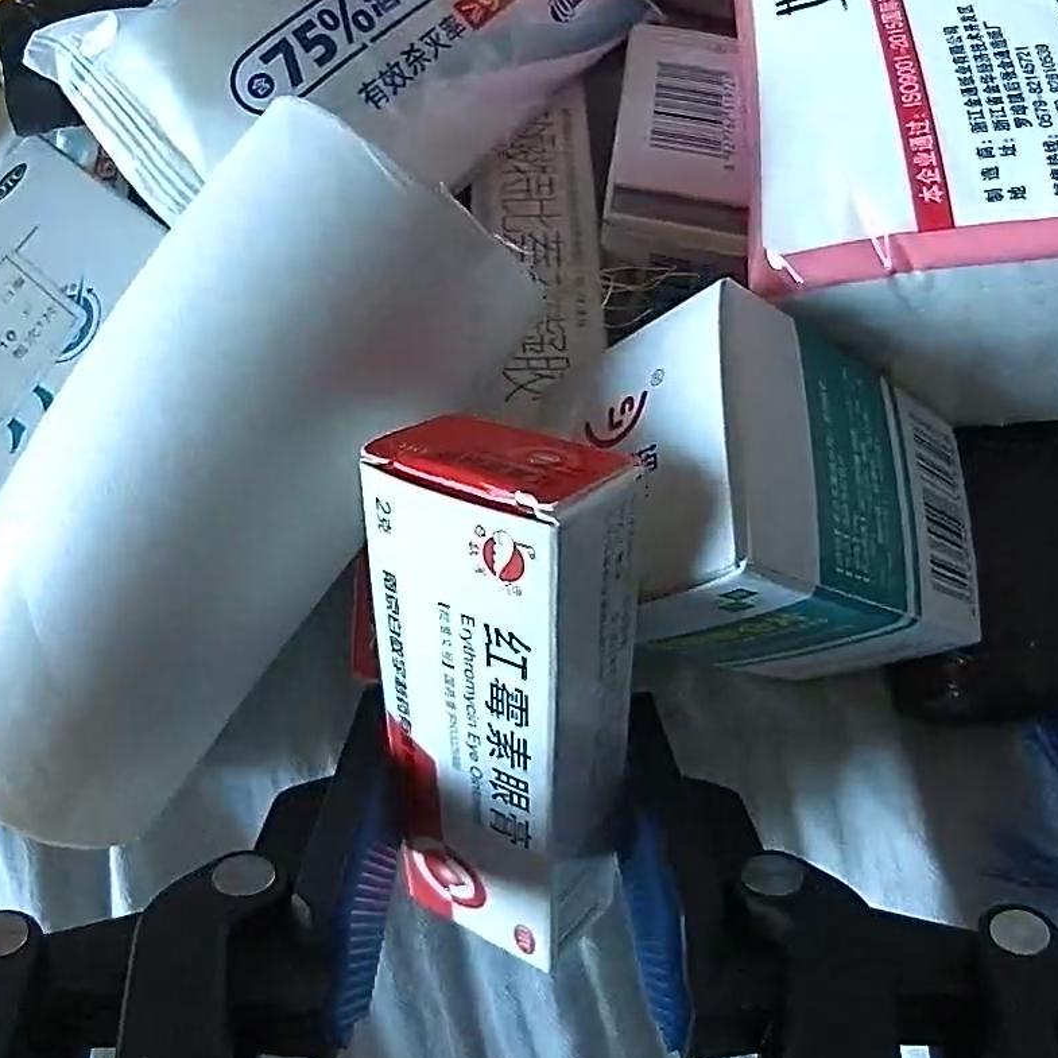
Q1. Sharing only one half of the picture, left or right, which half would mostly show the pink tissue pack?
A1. Right.

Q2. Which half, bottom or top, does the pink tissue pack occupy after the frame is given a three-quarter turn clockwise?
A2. Top.

